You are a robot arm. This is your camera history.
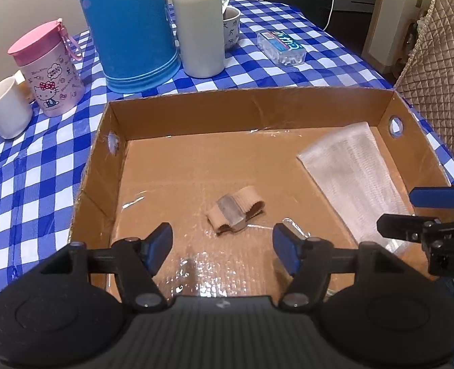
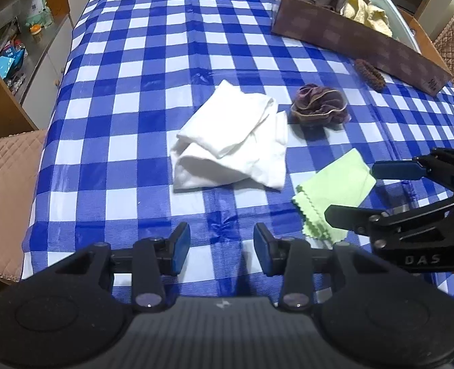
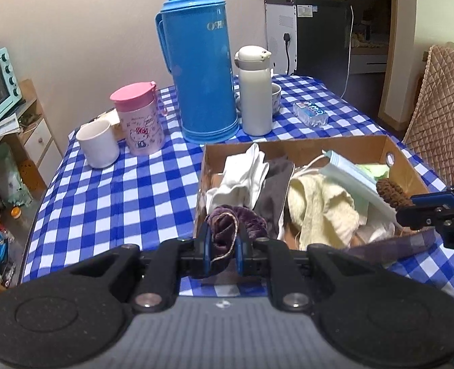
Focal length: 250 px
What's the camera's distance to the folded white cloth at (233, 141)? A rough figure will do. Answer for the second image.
8 inches.

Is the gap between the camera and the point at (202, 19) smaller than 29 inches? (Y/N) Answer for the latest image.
Y.

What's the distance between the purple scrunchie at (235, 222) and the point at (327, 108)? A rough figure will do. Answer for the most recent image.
23 inches.

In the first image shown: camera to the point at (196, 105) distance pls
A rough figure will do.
10 inches.

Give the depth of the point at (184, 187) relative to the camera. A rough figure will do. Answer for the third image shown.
17 inches.

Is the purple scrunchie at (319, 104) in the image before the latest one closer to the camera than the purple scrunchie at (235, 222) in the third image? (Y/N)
N.

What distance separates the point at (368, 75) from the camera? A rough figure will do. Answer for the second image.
11 inches.

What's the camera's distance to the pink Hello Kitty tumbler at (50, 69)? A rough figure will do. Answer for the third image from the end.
11 inches.

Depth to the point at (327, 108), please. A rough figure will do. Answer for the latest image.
24 inches.

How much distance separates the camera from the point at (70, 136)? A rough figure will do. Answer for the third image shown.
26 inches.

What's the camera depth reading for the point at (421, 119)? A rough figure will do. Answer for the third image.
31 inches.

